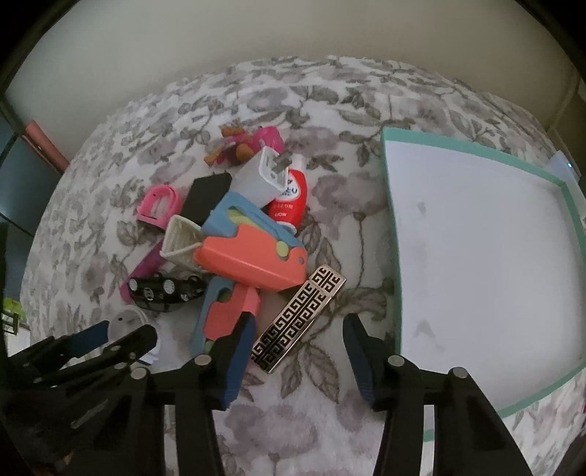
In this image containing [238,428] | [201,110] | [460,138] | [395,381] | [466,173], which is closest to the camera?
[395,381]

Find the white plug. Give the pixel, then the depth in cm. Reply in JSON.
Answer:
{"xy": [262, 175], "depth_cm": 14.1}

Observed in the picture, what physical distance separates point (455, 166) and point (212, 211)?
0.726 feet

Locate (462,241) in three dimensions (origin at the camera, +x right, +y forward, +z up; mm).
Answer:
(131, 144, 13)

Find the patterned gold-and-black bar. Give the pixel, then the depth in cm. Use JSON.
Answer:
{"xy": [299, 318], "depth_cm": 13.4}

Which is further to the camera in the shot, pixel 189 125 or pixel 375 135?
pixel 189 125

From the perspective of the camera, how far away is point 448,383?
6.2cm

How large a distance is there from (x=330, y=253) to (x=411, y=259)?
0.060 metres

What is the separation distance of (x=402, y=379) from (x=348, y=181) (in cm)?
15.8

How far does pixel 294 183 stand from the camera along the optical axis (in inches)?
6.52

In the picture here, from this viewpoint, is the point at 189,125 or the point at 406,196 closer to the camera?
the point at 406,196

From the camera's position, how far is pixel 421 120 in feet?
0.643

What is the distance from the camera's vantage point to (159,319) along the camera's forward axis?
0.162 metres

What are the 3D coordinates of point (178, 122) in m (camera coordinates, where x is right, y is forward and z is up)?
(-0.187, 0.271, 0.214)

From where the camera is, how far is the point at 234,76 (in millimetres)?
300

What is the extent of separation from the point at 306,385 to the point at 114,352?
0.122 metres

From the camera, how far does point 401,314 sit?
110mm

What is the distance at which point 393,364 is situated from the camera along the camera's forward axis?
0.073 m

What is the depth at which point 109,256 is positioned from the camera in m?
0.198
